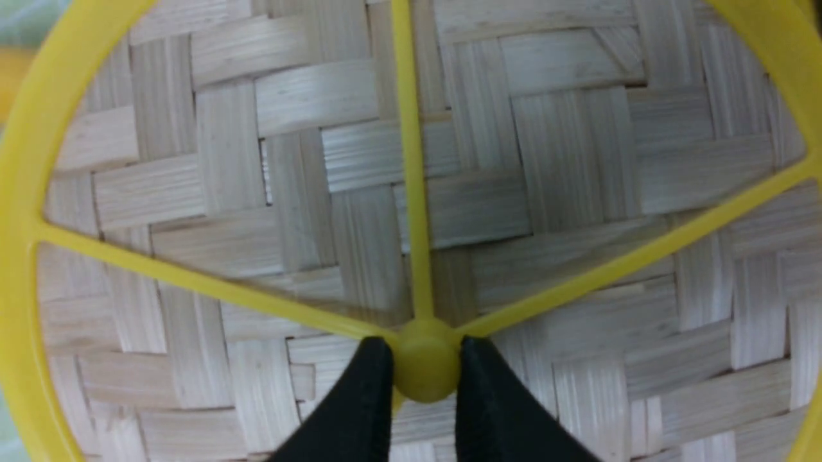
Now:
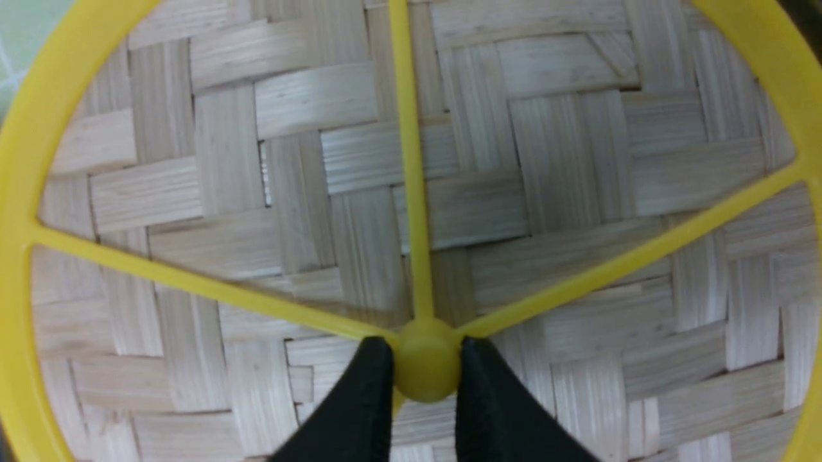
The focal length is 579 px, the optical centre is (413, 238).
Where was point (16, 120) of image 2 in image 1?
moved
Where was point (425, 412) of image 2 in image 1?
moved
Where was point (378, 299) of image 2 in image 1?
moved
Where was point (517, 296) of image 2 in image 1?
moved
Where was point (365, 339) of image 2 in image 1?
on the gripper
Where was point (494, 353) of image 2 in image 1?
on the gripper
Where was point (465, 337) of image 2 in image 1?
on the gripper
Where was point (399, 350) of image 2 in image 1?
on the gripper
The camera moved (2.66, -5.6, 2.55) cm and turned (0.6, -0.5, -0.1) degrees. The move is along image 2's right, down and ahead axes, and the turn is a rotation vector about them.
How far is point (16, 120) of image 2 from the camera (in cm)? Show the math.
Match in image 1: it moved, so can't triangulate
Estimated depth: about 12.3 cm
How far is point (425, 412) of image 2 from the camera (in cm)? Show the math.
Match in image 1: it moved, so can't triangulate
Estimated depth: about 12.3 cm
